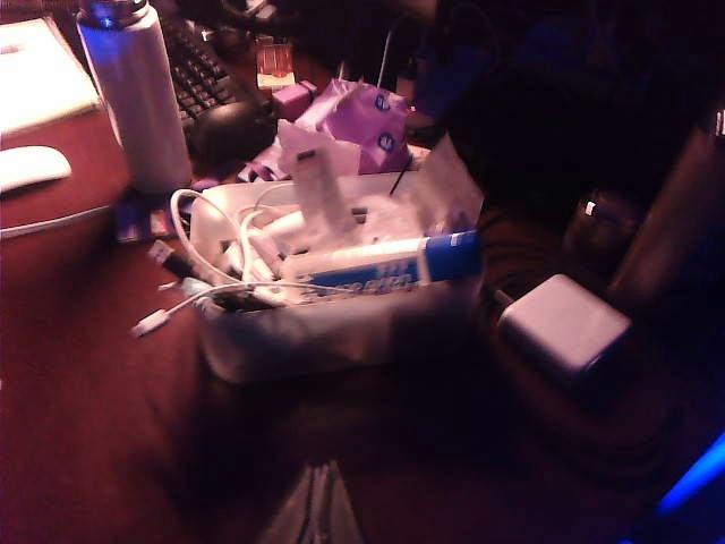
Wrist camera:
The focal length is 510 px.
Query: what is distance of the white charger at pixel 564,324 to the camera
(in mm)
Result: Around 433 millimeters
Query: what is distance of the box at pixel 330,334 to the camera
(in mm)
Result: Around 383 millimeters
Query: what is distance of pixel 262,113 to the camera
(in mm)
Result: Around 629 millimeters
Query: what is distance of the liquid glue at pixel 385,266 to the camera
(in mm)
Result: Around 380 millimeters
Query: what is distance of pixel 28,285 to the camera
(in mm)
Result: Around 468 millimeters
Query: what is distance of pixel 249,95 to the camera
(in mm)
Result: Around 650 millimeters
